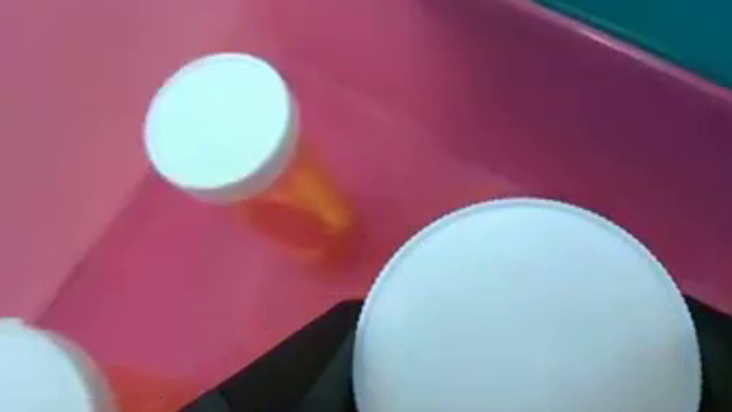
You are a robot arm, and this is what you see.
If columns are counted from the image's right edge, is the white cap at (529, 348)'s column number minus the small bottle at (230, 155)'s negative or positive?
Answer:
Negative.
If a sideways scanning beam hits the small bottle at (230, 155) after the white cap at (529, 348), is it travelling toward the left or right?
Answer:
Left.
